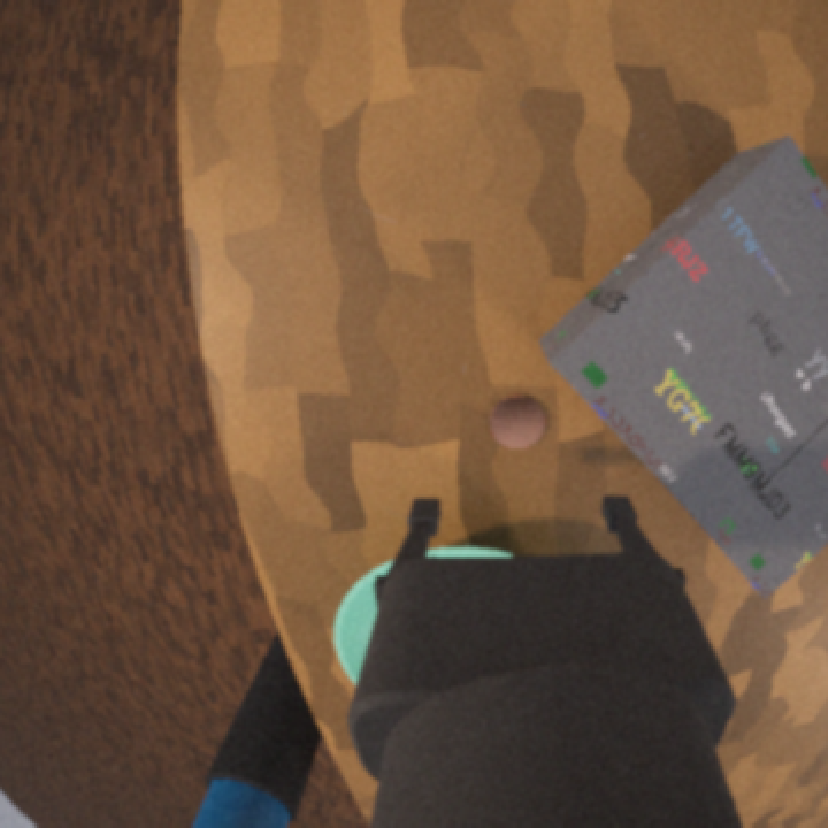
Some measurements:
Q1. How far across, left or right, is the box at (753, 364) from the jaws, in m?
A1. right 0.089m

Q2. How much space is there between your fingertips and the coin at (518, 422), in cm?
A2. 5.5cm

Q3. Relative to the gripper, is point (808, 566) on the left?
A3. no

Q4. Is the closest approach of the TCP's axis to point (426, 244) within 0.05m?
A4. no

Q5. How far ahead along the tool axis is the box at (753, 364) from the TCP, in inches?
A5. 0.3in

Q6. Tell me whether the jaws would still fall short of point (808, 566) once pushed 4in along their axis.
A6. no

